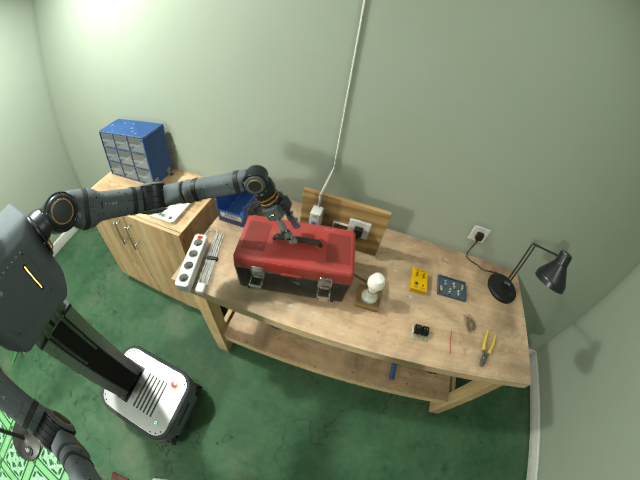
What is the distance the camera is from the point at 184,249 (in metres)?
1.200

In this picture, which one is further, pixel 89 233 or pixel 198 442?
pixel 89 233

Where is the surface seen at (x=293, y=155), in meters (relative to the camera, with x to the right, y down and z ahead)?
(-0.115, -0.366, 1.188)

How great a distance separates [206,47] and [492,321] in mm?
1651

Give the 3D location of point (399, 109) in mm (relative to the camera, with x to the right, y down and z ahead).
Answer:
(285, -468, 916)

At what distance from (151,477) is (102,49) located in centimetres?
234.6

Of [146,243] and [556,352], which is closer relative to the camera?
[146,243]

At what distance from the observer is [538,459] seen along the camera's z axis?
106.4 cm

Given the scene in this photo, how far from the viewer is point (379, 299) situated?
1015 mm

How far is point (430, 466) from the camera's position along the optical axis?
1.192 meters

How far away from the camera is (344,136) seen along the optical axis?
105.9 cm

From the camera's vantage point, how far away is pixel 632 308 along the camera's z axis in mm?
851

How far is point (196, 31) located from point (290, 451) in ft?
6.746

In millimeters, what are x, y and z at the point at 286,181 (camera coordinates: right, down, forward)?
(-157, -273, 1299)

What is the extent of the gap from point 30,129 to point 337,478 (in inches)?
122.62

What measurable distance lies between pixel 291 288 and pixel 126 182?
1172 millimetres

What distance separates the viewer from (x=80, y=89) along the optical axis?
1.183 metres

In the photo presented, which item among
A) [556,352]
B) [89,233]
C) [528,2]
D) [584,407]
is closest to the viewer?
[528,2]

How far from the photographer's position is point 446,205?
44.44 inches

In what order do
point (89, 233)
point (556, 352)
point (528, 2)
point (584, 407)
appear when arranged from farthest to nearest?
1. point (89, 233)
2. point (556, 352)
3. point (584, 407)
4. point (528, 2)

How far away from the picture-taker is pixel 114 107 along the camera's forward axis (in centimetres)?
123.4

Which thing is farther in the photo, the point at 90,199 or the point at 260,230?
the point at 260,230

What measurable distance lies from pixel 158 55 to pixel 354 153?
1.029m
